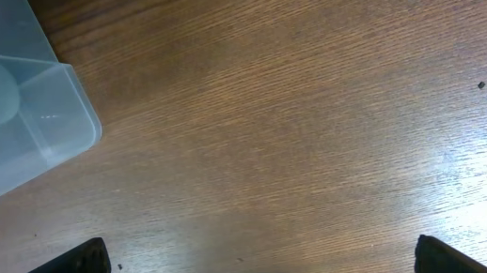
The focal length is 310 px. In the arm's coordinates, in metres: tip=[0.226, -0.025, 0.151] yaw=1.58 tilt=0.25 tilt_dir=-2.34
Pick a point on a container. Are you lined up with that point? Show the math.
Container: at (28, 125)
Where the gripper would land: (291, 137)
Error right in the picture ≈ -0.252 m
Error up in the picture ≈ 0.001 m
Picture right, in the arm's axes = (cos(yaw), sin(yaw)) = (cos(1.58), sin(1.58)) = (-0.009, 1.000)
Picture up, in the arm's axes = (-sin(yaw), cos(yaw)) = (-1.000, -0.009)
Move = error right × picture right + error up × picture up = -0.252 × (-0.009, 1.000) + 0.001 × (-1.000, -0.009) = (0.001, -0.252) m
New position = tip + move = (0.226, -0.025) + (0.001, -0.252) = (0.227, -0.277) m
Length of the move = √(0.001² + (-0.252)²) = 0.252 m
Lined up (within 0.02 m)? 0.252 ≥ 0.02, so no
